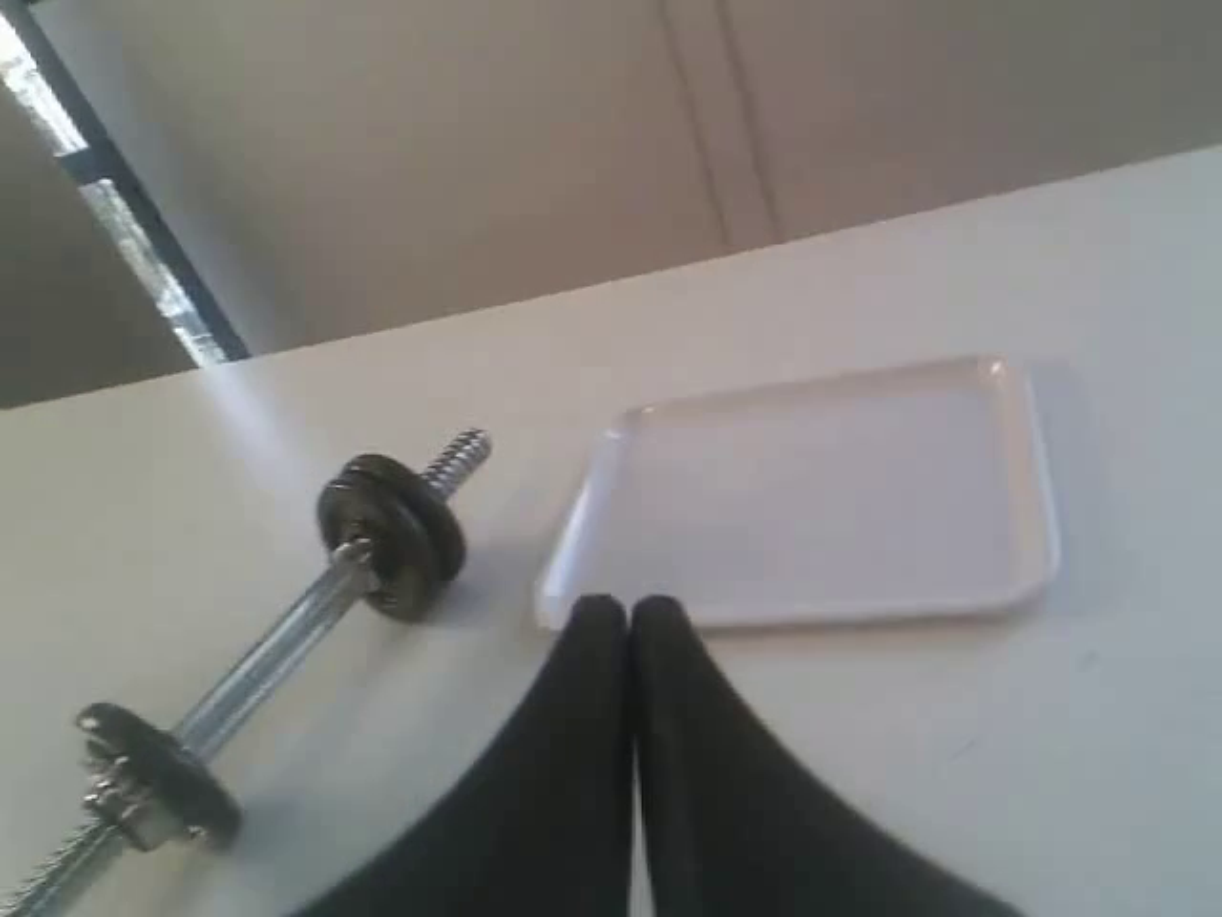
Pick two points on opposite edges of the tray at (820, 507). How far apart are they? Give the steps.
True size ≈ 26.3 cm
Opposite edges: (563, 527), (1049, 478)
Size in pixels = √((1049 − 563)² + (527 − 478)²) = 488 px
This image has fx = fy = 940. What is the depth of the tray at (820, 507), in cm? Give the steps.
Distance from the camera = focal length × true size / size in pixels = 940 × 26.3 / 488 = 50.7 cm
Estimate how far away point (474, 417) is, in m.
0.72
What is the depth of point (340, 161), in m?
1.32
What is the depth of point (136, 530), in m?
0.74
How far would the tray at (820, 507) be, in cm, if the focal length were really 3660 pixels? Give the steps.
Distance from the camera = focal length × true size / size in pixels = 3660 × 26.3 / 488 = 197.2 cm
